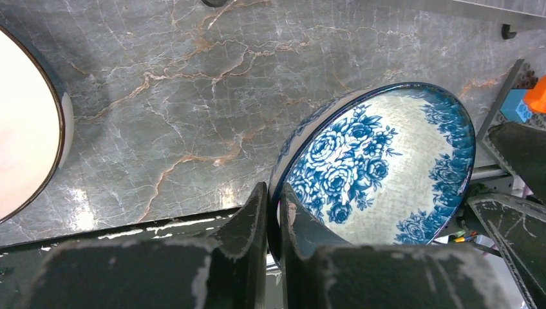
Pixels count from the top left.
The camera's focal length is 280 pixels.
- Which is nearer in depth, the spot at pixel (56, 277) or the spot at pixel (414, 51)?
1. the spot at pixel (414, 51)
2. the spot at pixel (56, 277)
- 2
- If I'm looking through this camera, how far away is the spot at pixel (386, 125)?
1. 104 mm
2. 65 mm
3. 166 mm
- 3
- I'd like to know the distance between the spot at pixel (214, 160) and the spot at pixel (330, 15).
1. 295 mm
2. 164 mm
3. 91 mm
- 2
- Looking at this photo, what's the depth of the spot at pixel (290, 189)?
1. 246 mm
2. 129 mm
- 2
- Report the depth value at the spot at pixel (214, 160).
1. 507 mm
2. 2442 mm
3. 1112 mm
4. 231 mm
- 4
